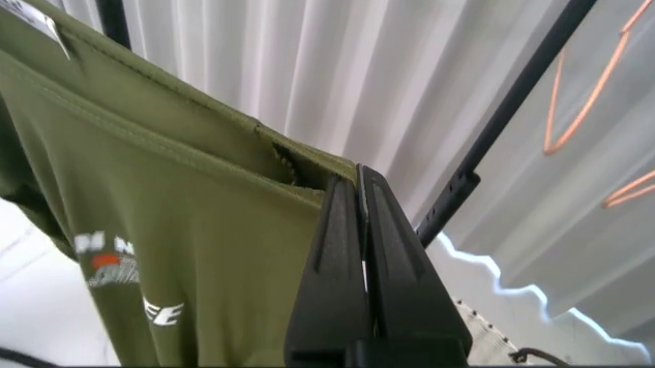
Input: The point at (457, 253): more than 3200 mm from the lens or not? (Y/N)
Output: N
Input: camera to the point at (568, 167) distance pls
(in mm) A rough figure will do. Just the number.
Output: 995
Input: Identify the one closer to the camera: the point at (434, 97) or the point at (192, 65).
Output: point at (434, 97)
Input: Estimate depth: the point at (512, 33). (in mm) A rough figure will do. Just the number.
Output: 872
